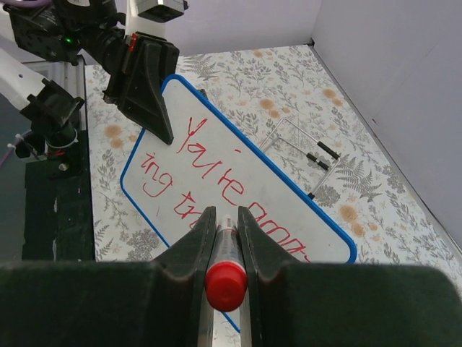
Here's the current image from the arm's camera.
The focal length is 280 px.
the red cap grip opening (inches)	0.4
